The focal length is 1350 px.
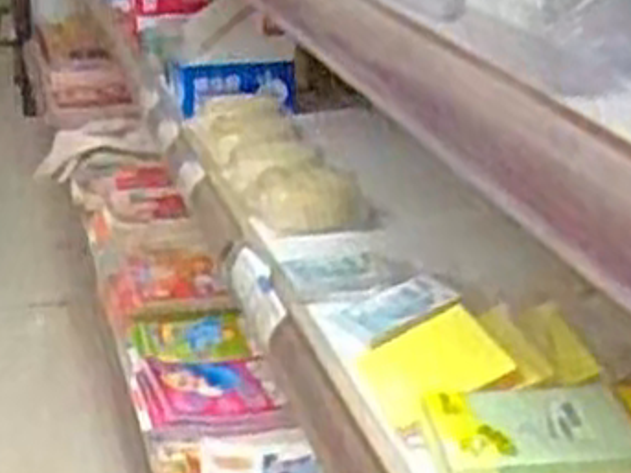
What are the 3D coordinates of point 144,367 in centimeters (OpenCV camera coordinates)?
(-19.8, 15.1, 155.5)

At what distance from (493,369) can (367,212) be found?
1.356ft

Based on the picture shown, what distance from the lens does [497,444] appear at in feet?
2.239

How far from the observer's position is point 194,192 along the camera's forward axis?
51.87 inches

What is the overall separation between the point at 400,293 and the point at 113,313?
97.4 centimetres

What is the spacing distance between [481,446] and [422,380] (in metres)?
0.147

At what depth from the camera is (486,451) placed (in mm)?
680

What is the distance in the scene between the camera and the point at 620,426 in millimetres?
707

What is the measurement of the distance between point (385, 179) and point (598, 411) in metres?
0.473

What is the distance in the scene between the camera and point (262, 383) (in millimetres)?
1441

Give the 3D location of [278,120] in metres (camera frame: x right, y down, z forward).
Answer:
(-0.040, -0.124, 1.460)

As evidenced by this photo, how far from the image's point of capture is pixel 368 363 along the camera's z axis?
34.63 inches

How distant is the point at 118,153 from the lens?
7.778 feet

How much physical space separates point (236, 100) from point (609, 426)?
876 millimetres

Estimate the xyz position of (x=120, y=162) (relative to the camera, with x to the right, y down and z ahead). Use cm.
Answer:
(-33.7, -12.7, 233.8)

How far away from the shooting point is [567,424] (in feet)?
2.268

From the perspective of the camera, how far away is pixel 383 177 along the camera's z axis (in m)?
1.166

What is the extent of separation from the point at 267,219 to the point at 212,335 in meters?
0.547
